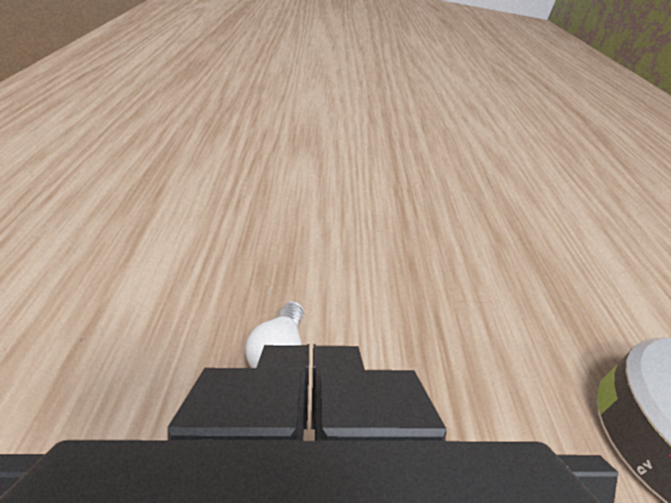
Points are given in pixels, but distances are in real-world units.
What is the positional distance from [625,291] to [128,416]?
320 mm

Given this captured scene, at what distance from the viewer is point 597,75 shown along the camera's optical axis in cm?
78.8

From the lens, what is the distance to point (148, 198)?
29.8cm

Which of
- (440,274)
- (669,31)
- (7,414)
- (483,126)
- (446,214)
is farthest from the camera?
(669,31)

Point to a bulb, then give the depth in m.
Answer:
(276, 332), 0.194 m

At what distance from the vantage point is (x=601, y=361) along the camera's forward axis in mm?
248

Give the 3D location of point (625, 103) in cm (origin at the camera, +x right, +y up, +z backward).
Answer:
(46.0, 23.6, -67.7)

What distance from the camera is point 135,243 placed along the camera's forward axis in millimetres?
262

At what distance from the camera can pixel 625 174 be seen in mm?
461

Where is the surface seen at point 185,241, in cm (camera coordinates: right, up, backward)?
(-9.5, 0.6, -27.0)

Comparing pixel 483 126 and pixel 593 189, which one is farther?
pixel 483 126

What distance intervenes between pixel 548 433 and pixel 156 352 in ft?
0.637

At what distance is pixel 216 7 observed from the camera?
731 millimetres

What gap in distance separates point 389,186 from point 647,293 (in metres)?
0.205

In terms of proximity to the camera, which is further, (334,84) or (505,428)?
(334,84)

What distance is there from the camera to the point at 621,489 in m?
0.191

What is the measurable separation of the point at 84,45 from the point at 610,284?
59.2 centimetres

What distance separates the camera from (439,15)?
100.8 centimetres
